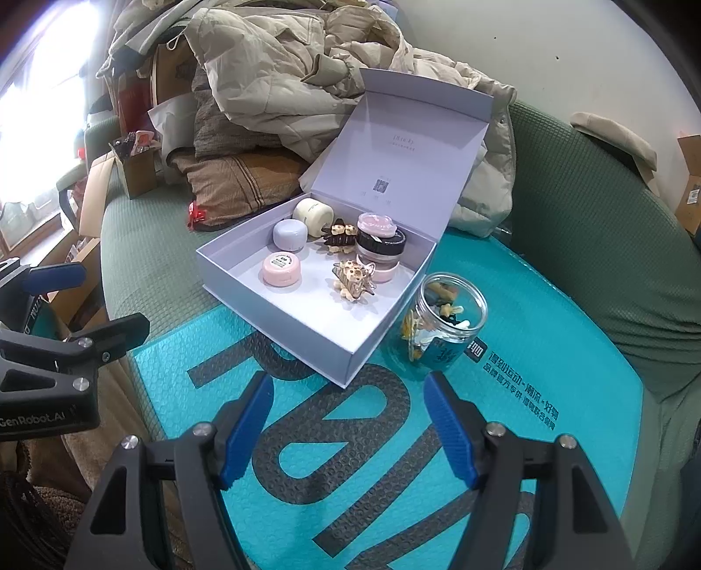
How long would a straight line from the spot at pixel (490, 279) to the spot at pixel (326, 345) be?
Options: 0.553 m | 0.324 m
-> 0.324 m
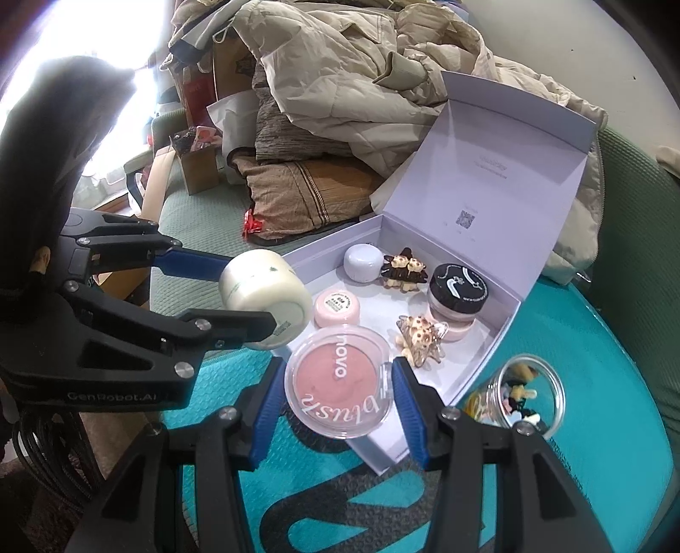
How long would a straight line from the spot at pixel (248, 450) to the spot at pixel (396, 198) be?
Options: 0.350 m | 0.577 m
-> 0.350 m
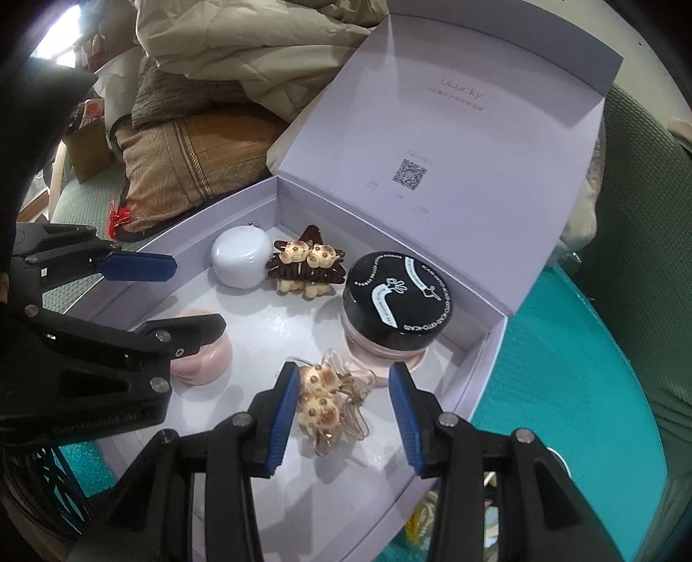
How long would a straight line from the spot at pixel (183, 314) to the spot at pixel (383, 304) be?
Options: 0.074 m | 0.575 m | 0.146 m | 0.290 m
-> 0.146 m
